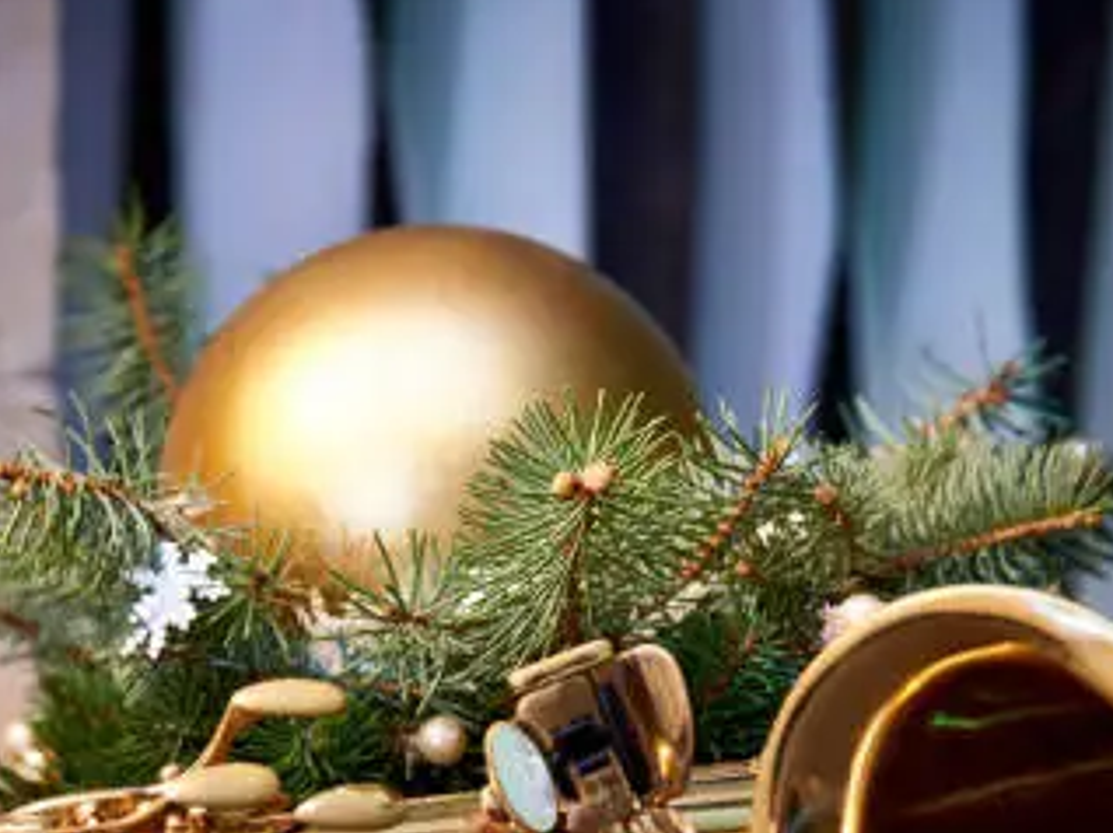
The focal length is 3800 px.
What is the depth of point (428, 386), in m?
1.035
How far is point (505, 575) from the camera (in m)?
0.962
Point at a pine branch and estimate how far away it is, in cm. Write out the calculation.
Position in the image: (572, 526)
Endpoints: (488, 659), (642, 407)
Size in the image = sqrt((642 - 488)^2 + (659 - 407)^2) = 295 px
Physical size ≈ 7.4 cm
Distance = focal length * physical size / size in the image = 3800 * 7.4 / 295 = 95.3 cm
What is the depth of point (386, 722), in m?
1.017
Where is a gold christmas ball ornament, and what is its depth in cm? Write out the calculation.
Position in the image: (400, 379)
Endpoints: (162, 463), (631, 302)
Size in the image = sqrt((631 - 162)^2 + (463 - 302)^2) = 496 px
Physical size ≈ 13.7 cm
Distance = focal length * physical size / size in the image = 3800 * 13.7 / 496 = 105.0 cm
